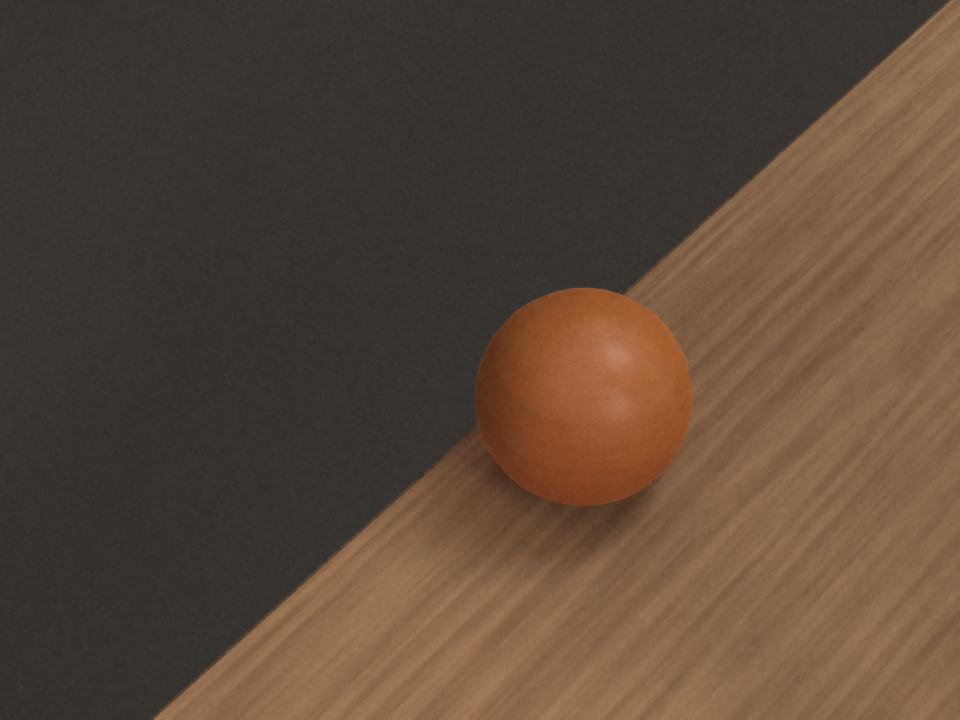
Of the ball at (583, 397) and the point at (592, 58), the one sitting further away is the point at (592, 58).
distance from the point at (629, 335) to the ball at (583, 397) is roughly 0.025 meters
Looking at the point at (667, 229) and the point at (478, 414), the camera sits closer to the point at (478, 414).
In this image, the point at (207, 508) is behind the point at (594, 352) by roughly 0.340 meters.
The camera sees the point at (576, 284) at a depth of 1.221 meters.
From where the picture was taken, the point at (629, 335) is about 0.687 meters away.
